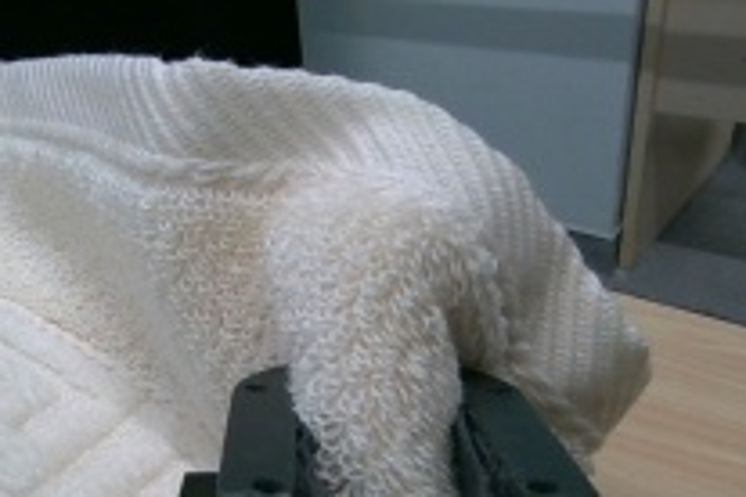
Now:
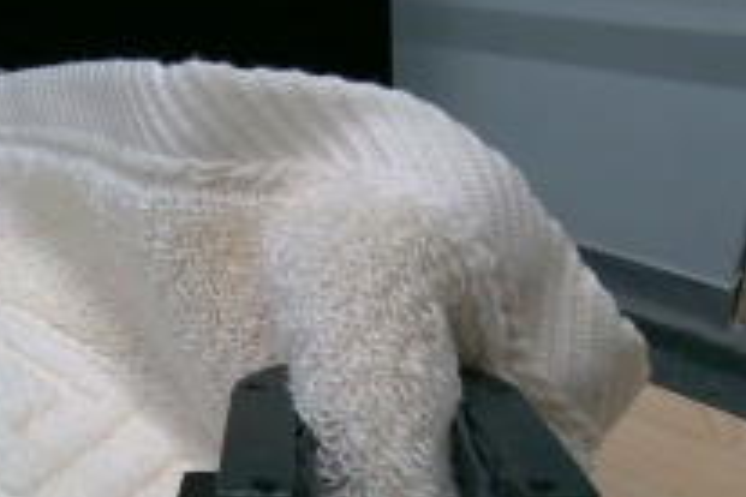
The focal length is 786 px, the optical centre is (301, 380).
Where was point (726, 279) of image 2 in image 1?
[606, 230]
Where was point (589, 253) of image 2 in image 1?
hidden
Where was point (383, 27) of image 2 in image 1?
[291, 17]
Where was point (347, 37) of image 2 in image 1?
[254, 27]
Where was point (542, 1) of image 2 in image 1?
out of view
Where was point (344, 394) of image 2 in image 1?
moved
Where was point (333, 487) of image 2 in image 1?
moved
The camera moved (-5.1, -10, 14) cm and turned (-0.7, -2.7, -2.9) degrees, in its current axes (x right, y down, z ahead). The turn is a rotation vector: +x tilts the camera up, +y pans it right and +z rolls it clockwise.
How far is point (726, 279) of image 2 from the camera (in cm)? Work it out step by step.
Same point in image 1: (606, 230)
Lens distortion: small
With the camera's turn undone = (606, 230) rotated by (0.7, 2.7, 2.9) degrees = (658, 234)
Disparity in x = 658 - 726 = -68 px
Pixels from centre = 658 - 301 = 357 px
Depth = (focal length × move right - pixels from centre × move ahead) / disparity = (786 × (-5.1) - 357 × 14) / (-68) = (-4008.6 - 4998) / (-68) = -9006.6 / (-68) = 132.5 cm
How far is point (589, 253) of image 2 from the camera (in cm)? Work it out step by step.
Same point in image 1: hidden, so can't triangulate
Depth ≈ 144.2 cm
